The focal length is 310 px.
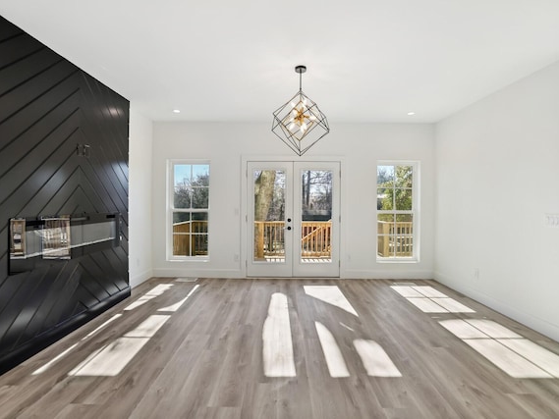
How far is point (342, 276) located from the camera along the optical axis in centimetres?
546

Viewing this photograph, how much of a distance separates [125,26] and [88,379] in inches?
108

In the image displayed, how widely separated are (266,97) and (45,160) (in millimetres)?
2561

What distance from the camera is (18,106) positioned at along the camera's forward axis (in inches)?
102

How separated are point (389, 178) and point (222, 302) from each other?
3.55 metres

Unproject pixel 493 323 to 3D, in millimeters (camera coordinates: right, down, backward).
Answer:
(2368, 1260, -3455)

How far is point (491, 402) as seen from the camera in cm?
206

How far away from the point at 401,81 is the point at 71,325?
14.4 ft

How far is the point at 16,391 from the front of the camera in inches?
86.6

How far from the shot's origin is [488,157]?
13.2 ft

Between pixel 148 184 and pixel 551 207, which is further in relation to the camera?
pixel 148 184

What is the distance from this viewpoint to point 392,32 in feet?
8.57

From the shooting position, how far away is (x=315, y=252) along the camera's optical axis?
552 cm

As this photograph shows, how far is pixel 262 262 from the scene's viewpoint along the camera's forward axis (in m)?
5.49

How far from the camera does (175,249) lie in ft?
18.3

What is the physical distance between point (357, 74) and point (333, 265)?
3.21 metres

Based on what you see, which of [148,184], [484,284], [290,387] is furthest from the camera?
[148,184]

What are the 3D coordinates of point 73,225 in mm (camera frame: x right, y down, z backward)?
(-2129, 163, -3264)

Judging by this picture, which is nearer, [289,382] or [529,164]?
[289,382]

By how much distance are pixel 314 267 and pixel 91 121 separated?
3.90m

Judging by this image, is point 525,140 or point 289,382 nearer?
point 289,382

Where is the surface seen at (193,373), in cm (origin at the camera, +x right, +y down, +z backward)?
(-66, 125, -241)

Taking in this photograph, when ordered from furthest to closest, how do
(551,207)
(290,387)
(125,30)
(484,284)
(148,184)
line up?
(148,184), (484,284), (551,207), (125,30), (290,387)
